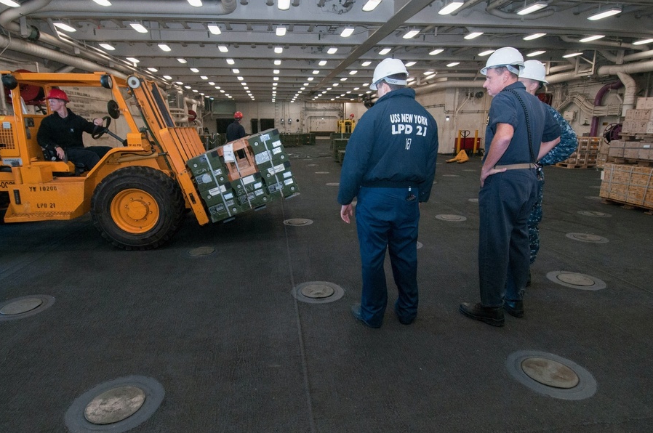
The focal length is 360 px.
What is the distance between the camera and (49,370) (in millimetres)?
2455

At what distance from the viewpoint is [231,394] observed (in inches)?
89.8

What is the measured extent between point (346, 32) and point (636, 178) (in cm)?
846

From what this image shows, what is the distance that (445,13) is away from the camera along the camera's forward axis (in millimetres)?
9297

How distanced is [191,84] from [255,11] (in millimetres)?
16731

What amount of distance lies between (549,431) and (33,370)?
3.28 meters

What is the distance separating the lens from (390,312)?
3.34 metres

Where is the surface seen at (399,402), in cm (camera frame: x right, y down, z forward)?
(44, 113, 224)

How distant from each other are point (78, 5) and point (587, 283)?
35.7ft

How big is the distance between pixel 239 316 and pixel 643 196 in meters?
8.01

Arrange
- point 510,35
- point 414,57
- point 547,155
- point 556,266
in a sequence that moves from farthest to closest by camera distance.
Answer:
1. point 414,57
2. point 510,35
3. point 556,266
4. point 547,155

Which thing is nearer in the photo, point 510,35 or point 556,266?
point 556,266

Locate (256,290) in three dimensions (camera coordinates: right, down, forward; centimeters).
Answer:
(-73, 77, 373)

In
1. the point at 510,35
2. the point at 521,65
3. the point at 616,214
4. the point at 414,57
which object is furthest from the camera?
the point at 414,57

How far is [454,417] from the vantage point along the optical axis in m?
2.14

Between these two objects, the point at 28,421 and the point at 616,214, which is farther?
the point at 616,214

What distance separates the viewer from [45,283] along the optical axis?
3813 millimetres

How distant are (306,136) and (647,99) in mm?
26280

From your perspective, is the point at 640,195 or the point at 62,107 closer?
the point at 62,107

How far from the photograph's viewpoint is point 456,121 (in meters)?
22.5

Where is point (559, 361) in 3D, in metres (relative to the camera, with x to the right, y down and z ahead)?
(1.66, 1.04, 2.68)

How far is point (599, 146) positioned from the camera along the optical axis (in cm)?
1476

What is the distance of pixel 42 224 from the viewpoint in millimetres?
6121
